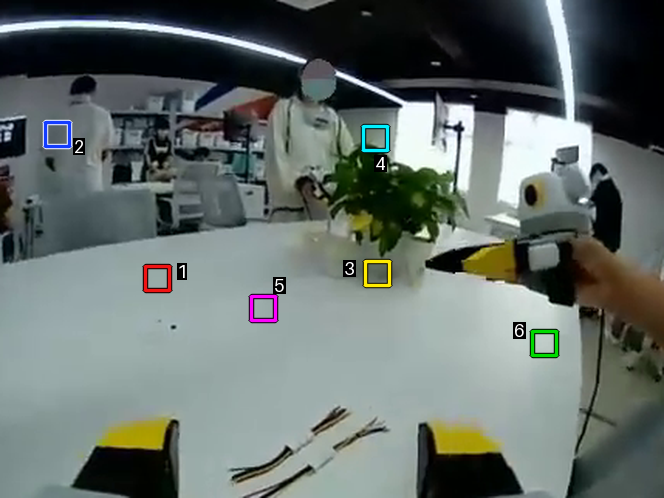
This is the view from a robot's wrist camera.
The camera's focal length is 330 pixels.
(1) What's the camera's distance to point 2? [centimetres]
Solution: 155.9
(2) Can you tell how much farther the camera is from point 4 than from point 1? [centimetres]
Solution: 571.1
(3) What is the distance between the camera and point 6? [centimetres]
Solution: 55.2
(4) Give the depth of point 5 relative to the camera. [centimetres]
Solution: 58.9
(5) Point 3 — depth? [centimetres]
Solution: 83.6
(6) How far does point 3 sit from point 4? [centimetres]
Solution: 605.0
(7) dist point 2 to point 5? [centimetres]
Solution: 219.9
